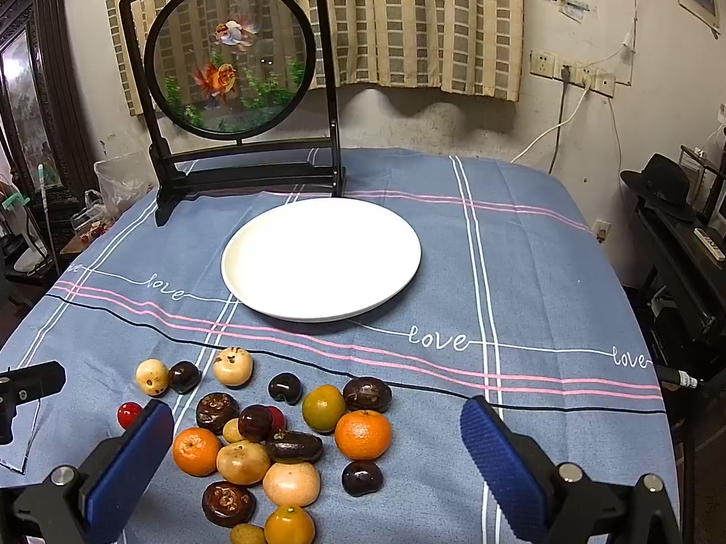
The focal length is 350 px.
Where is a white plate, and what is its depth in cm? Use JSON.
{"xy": [312, 261], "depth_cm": 46.4}
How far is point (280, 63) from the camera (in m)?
0.447
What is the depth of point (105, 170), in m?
1.045
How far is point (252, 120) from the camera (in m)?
0.523
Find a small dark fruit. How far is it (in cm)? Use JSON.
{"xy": [362, 479], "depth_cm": 24.2}
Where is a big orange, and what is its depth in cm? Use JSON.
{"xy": [362, 433], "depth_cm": 25.5}
